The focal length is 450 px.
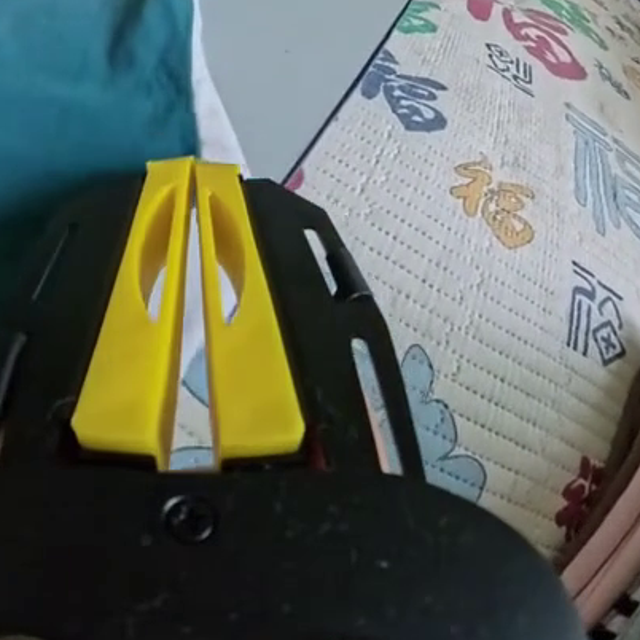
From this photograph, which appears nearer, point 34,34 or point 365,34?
point 34,34

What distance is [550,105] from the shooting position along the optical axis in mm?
444

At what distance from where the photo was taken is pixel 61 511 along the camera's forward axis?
0.049 m

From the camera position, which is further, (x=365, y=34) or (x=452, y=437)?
(x=365, y=34)

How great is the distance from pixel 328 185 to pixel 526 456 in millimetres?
206

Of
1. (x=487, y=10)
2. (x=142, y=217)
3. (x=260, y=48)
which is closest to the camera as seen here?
(x=142, y=217)

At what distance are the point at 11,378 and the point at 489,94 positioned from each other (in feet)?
1.520

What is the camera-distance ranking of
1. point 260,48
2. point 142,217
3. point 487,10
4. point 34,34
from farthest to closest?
1. point 487,10
2. point 260,48
3. point 34,34
4. point 142,217

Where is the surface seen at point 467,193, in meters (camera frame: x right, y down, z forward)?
(0.113, -0.087, 0.328)

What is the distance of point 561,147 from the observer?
0.414 meters

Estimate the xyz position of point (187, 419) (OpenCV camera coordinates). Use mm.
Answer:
(-57, 47, 201)

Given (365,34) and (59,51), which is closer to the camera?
(59,51)

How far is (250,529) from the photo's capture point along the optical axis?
2.13 inches

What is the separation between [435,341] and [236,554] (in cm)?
23.1

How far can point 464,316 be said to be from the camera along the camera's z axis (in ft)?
0.932

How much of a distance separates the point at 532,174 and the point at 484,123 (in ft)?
0.203

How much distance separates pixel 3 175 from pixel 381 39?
0.341 meters

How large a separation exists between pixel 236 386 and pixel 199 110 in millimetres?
215

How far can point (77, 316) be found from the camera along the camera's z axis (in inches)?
2.84

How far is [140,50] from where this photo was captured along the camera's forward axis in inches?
9.31

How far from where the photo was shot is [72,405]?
2.49 inches

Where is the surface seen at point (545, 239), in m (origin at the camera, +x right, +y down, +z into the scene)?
(0.179, -0.051, 0.341)

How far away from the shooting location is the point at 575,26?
0.650 meters
